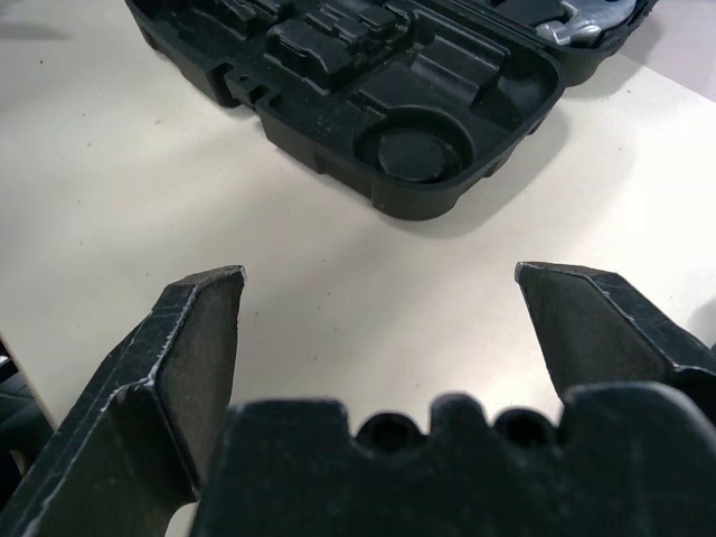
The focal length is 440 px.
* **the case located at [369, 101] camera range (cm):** 23
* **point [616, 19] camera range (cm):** 27
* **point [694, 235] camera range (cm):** 22
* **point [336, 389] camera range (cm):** 17
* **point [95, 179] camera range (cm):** 22
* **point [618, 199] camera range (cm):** 23
